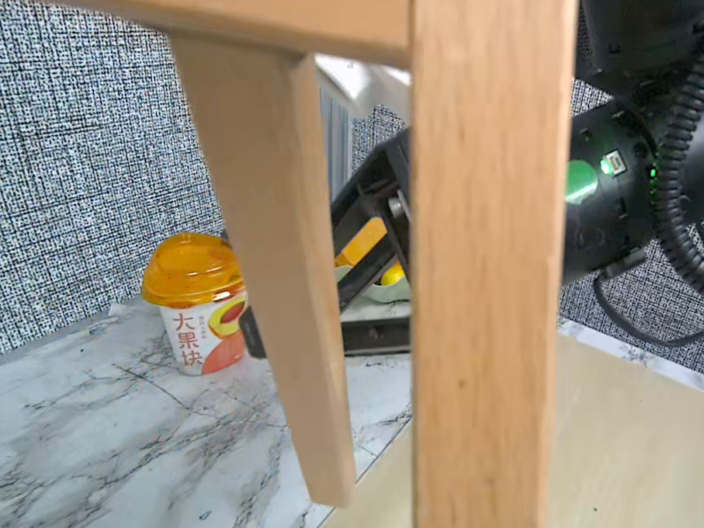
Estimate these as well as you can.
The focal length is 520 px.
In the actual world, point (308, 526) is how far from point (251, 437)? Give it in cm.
10.3 cm

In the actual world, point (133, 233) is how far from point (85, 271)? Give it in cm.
6.6 cm

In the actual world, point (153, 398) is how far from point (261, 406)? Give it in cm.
9.7 cm

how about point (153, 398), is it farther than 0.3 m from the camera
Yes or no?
yes

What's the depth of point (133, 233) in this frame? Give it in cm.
70.5 cm

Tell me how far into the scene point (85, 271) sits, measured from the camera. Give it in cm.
67.0 cm

